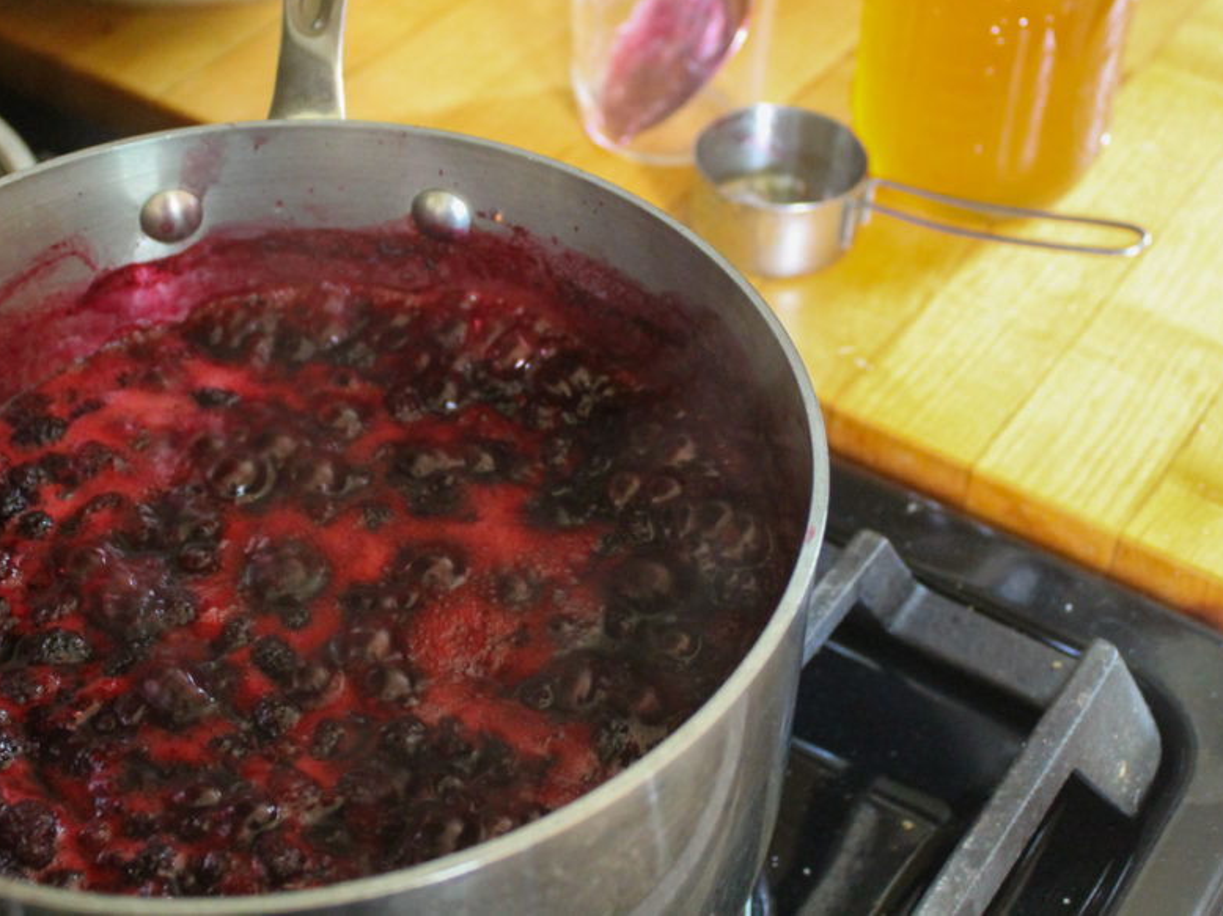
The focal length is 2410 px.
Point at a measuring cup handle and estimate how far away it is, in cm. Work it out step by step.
Location: (1014, 214)
Endpoints: (866, 194), (1149, 242)
Apparent size = sqrt((1149 - 866)**2 + (242 - 194)**2) = 287 px
Actual size ~ 7.8 cm
Depth = focal length * actual size / apparent size = 2410 * 7.8 / 287 = 65.5 cm
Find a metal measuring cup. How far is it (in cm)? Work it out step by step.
Location: (826, 194)
Endpoints: (700, 175), (1149, 242)
Apparent size = sqrt((1149 - 700)**2 + (242 - 175)**2) = 454 px
Actual size ~ 13.1 cm
Depth = focal length * actual size / apparent size = 2410 * 13.1 / 454 = 69.5 cm
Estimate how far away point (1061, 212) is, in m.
0.698
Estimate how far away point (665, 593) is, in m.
0.551
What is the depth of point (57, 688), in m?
0.543
